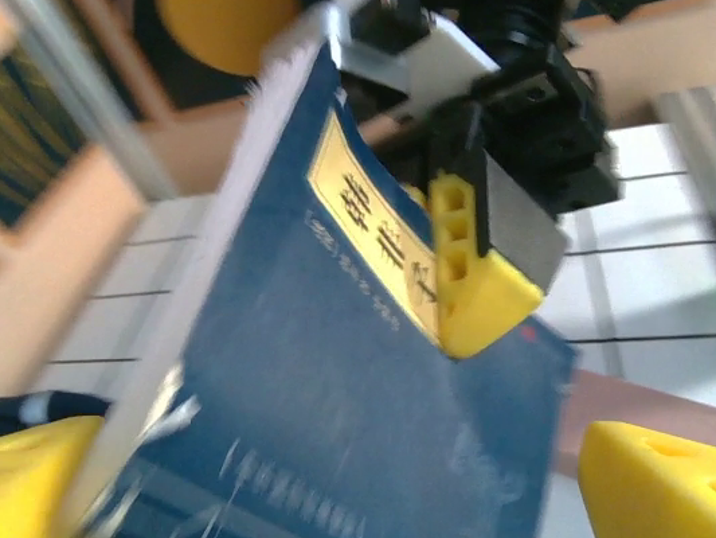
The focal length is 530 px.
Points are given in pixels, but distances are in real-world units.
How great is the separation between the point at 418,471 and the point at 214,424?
3.14 inches

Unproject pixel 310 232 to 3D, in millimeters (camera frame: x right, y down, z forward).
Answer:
(-12, -9, 133)

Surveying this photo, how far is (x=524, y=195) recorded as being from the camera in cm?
19.6

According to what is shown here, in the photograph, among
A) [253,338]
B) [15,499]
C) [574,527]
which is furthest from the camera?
[574,527]

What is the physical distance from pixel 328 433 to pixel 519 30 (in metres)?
0.19

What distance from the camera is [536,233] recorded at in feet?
0.64

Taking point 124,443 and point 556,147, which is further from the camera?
point 556,147

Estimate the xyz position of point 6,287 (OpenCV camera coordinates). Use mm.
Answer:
(-419, 22, 613)

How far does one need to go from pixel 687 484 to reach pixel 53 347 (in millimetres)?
708

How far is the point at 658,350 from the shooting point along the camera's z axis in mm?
415

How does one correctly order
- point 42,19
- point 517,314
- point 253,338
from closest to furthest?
1. point 253,338
2. point 517,314
3. point 42,19

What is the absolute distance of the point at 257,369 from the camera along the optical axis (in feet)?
0.36

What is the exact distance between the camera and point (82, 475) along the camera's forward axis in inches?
3.22

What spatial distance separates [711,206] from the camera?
49.7cm

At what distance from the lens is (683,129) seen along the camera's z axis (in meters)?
0.58

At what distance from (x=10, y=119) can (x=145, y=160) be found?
20.3 cm

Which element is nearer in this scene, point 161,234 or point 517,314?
point 517,314

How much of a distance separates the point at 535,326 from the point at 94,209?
2.316ft

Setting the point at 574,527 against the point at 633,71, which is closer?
the point at 574,527

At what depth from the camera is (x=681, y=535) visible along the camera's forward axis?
0.07 meters

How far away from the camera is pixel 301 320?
12.5cm

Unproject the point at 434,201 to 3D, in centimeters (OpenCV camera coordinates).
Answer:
(2.8, -2.5, 19.6)

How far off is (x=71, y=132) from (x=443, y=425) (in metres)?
0.74
